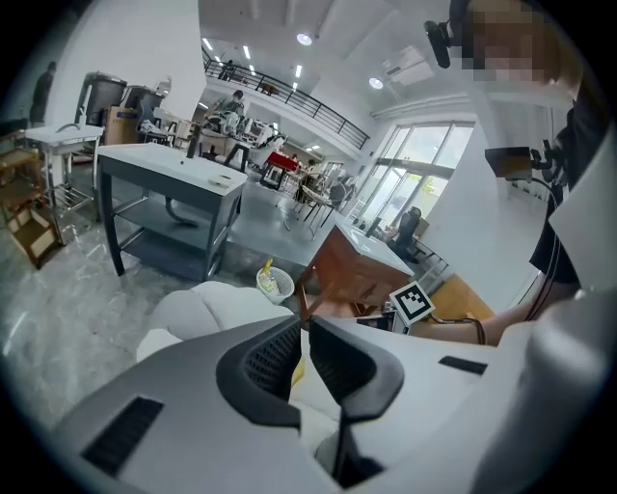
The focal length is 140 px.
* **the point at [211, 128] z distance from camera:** 1.38 meters
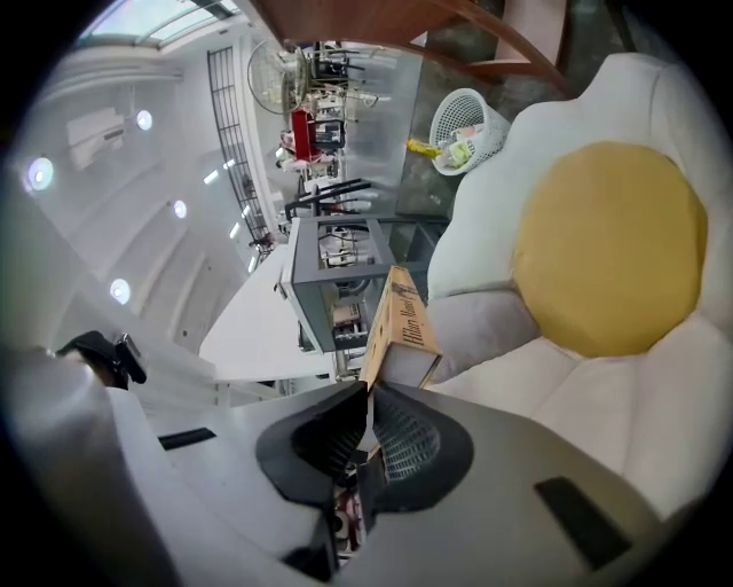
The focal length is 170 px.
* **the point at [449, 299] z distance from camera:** 0.48 meters
